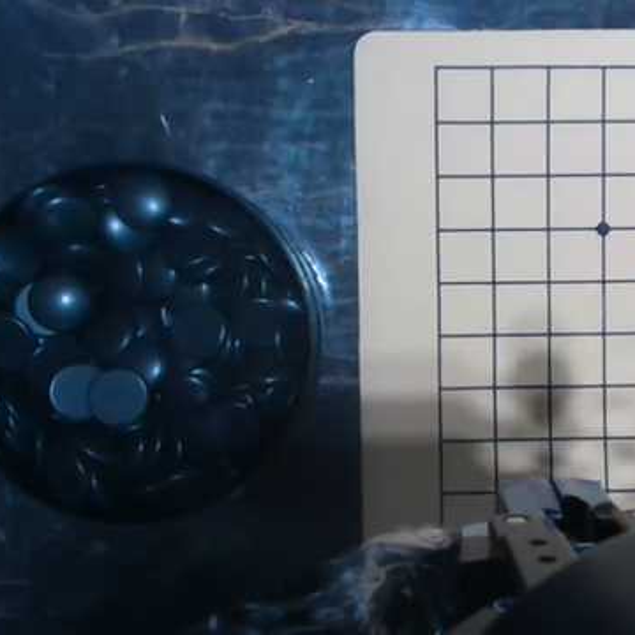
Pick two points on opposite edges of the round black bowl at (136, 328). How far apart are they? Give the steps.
True size ≈ 13.0 cm
Edge pixels: (7, 477), (248, 203)
Size in the image = √((248 − 7)² + (477 − 203)²) = 365 px
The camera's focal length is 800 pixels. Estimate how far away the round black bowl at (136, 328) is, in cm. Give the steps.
Distance = focal length × true size / size in the image = 800 × 13.0 / 365 = 28.5 cm
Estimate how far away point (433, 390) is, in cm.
34.0
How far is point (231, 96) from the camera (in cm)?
33.1
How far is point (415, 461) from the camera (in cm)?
34.1
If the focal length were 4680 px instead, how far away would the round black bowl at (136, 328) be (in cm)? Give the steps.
Distance = focal length × true size / size in the image = 4680 × 13.0 / 365 = 166.7 cm
